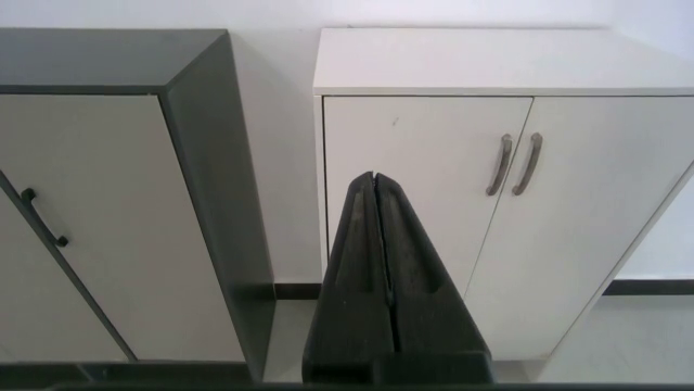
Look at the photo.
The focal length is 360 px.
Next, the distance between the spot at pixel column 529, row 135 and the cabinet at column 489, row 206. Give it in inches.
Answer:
4.4in
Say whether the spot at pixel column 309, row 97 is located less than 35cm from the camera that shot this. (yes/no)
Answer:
no
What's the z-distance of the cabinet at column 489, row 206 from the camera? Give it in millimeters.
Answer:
495mm
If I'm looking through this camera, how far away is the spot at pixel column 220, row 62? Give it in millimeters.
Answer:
552mm
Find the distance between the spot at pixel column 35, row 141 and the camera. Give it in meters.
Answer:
0.417m
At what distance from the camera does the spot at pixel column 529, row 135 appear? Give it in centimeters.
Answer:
42.8cm
